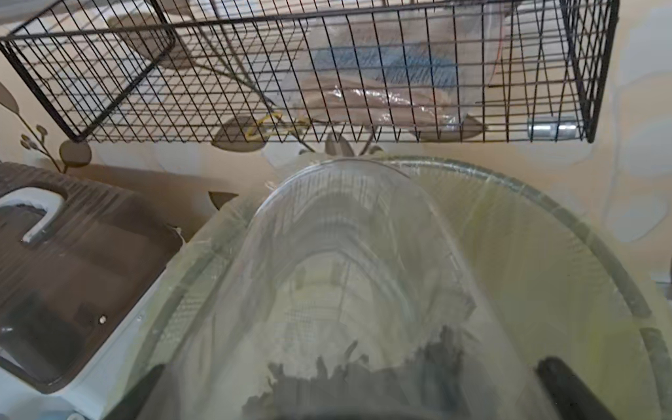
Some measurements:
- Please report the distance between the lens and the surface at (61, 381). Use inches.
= 18.2
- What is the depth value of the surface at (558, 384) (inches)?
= 3.5
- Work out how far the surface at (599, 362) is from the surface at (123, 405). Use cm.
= 21.4
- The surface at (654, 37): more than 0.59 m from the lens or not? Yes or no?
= no
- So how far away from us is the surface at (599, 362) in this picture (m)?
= 0.220
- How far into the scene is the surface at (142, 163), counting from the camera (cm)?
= 62.1
